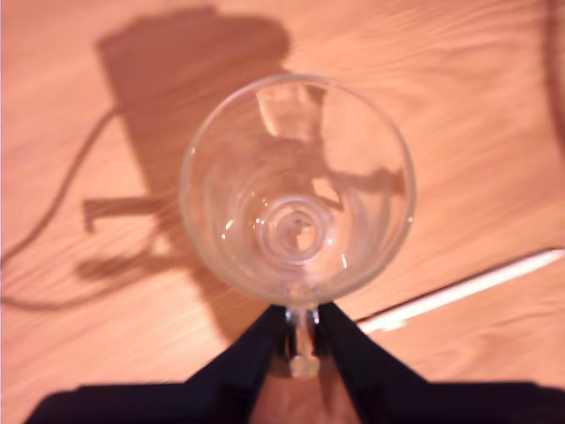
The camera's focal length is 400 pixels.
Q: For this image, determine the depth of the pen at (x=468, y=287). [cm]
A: The camera is 26.0 centimeters from the pen at (x=468, y=287).
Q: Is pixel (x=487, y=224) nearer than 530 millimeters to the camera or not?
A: Yes.
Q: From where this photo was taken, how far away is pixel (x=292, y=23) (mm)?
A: Estimated at 247 millimeters.
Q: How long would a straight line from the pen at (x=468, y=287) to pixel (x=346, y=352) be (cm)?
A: roughly 19.8 centimeters
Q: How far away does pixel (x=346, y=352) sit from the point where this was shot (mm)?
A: Looks like 91 millimeters.
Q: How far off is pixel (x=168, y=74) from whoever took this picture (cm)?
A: Its depth is about 24.2 centimeters.
